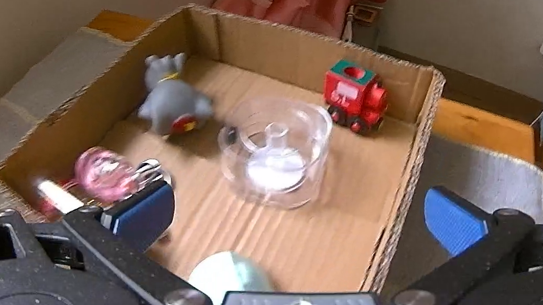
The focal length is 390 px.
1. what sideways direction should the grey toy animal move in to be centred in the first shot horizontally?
right
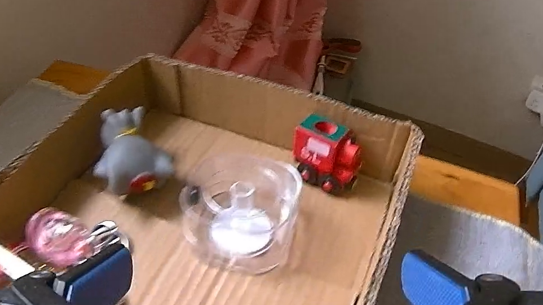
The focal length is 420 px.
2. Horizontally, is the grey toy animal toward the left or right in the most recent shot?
left
